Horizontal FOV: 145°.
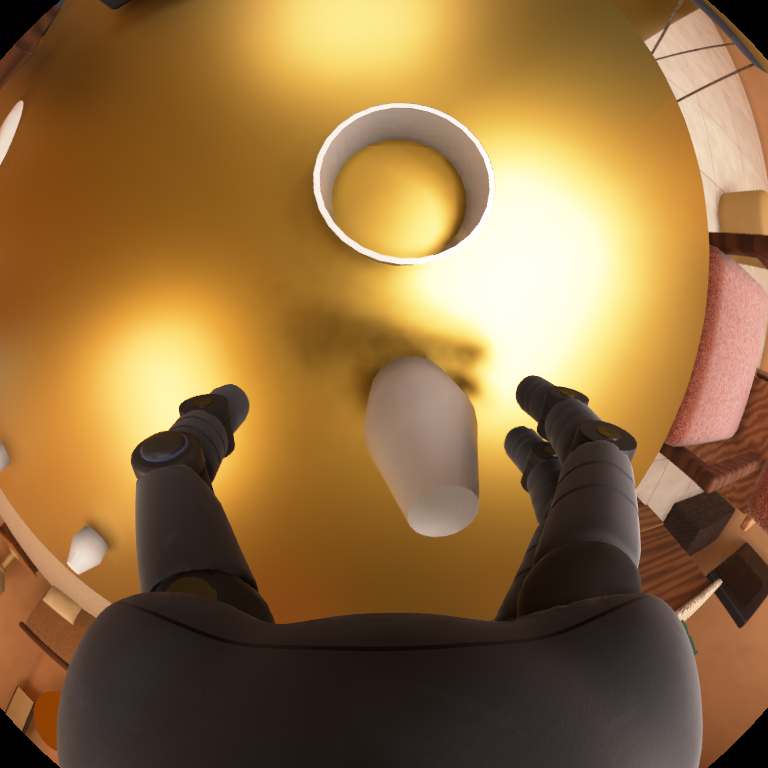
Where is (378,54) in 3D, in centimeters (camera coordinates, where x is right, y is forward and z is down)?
(-0.4, 11.6, -22.1)

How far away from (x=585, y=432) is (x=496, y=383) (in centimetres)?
11.7

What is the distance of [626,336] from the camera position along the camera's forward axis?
0.610 feet

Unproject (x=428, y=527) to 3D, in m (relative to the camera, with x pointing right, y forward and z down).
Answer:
(0.016, 0.101, 0.052)

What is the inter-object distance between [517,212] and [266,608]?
0.22 m

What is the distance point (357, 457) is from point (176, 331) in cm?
16.3

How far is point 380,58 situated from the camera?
0.12 m

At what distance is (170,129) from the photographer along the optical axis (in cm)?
12.5

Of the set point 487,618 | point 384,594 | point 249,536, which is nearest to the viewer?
point 249,536

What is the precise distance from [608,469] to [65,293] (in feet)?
1.26

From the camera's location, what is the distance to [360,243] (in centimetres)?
16.6

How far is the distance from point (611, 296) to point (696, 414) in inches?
28.42

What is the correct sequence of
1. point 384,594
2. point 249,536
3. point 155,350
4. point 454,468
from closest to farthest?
1. point 454,468
2. point 155,350
3. point 249,536
4. point 384,594

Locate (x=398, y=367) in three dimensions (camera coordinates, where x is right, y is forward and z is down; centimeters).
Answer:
(0.8, 17.1, -0.9)

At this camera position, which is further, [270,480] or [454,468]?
[270,480]

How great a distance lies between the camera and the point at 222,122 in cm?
13.0

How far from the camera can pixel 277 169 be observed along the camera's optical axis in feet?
0.48

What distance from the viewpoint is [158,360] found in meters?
0.19

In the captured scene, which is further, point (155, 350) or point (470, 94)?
point (155, 350)

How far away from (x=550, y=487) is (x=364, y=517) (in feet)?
0.56

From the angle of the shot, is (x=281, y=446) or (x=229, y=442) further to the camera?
(x=281, y=446)

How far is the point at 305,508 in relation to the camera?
0.23 meters

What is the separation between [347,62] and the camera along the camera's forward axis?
11.8 centimetres
